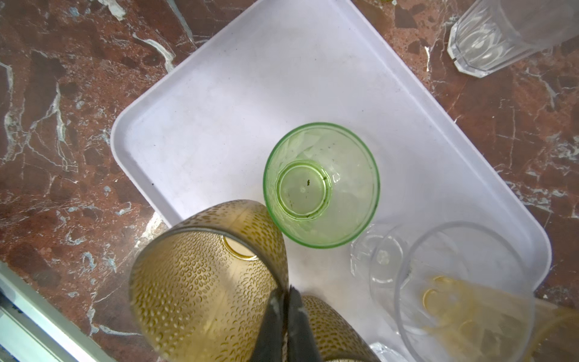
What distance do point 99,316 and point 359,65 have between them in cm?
34.3

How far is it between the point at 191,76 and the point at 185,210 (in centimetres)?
12.4

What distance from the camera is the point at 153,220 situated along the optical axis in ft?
0.644

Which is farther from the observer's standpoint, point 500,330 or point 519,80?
point 519,80

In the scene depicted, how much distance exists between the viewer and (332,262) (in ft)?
0.660

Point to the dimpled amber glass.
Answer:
[200,288]

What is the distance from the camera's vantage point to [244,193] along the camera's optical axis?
20.0 centimetres

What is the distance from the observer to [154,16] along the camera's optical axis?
210 millimetres

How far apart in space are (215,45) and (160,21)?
0.219ft

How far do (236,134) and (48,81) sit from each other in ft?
0.622

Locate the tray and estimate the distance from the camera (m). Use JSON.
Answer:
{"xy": [219, 109], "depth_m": 0.204}

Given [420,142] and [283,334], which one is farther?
[420,142]

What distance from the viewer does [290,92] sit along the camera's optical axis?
0.211 m

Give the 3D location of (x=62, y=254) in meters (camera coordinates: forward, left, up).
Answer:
(0.189, 0.204, -0.062)

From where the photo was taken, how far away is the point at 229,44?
0.208 m

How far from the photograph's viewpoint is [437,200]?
21.2 cm

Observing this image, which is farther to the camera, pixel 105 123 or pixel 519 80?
pixel 519 80

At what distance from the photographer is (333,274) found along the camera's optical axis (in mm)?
200

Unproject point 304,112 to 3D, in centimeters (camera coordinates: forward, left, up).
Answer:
(21.0, -2.2, 6.8)
